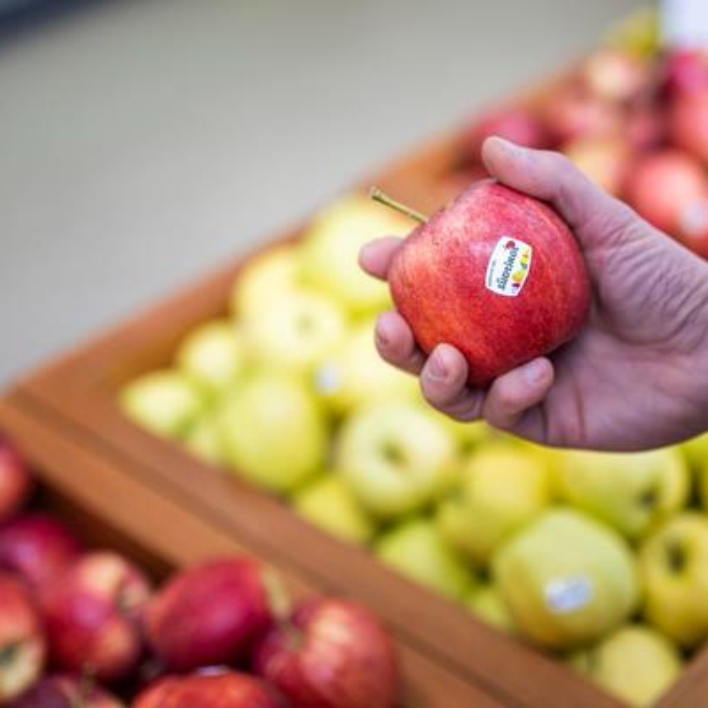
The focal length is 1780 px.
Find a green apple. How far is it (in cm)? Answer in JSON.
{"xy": [567, 579], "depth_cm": 92.0}
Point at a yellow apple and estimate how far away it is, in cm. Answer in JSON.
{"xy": [696, 577], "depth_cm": 93.9}
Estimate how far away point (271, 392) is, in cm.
106.4
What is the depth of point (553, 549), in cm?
93.4
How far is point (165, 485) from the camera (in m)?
1.011
